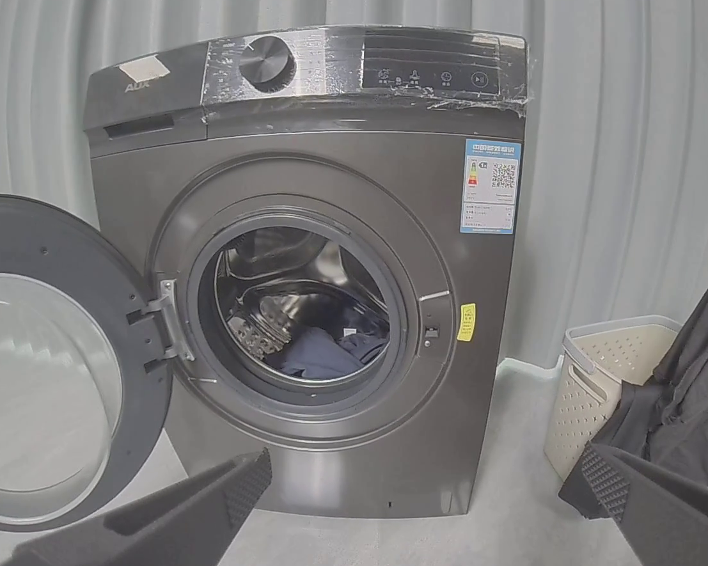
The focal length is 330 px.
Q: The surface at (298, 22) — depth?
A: 0.739 meters.
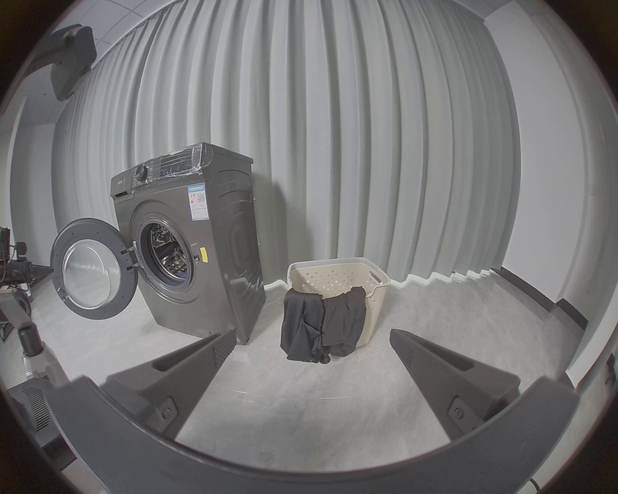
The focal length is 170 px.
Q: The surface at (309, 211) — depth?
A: 1.049 meters.
